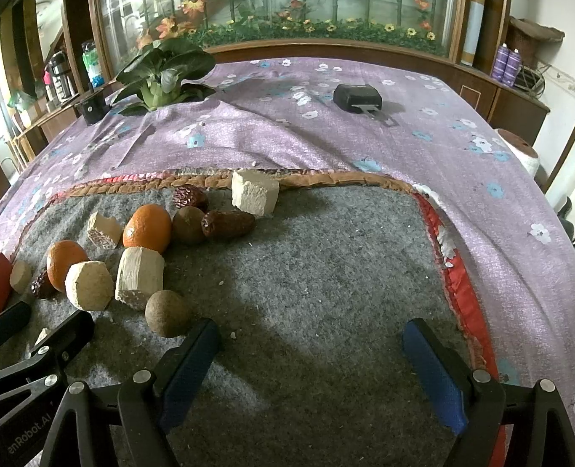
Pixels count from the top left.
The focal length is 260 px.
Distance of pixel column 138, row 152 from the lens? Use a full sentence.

The distance from the camera to pixel column 138, row 152 is 252 millimeters.

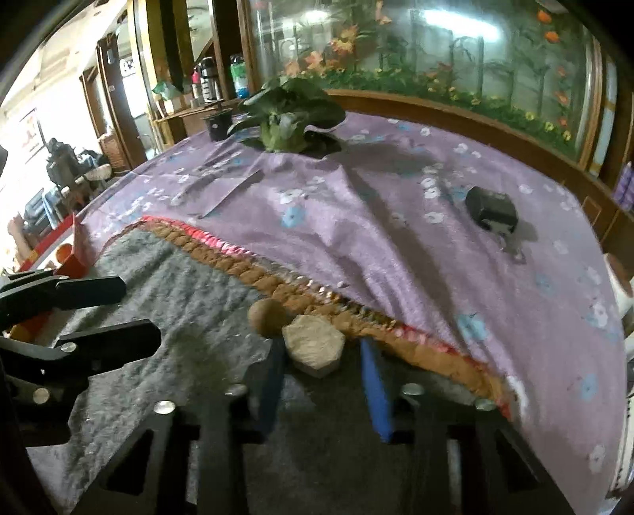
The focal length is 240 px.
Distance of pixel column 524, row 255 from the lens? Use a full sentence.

The distance from the camera to pixel column 524, row 255 is 169 millimeters.

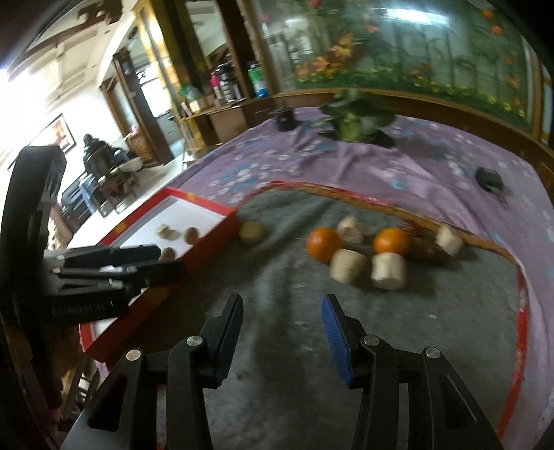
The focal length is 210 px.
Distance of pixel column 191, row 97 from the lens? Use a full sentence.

The distance from the camera to pixel column 191, row 97 is 1544 millimeters.

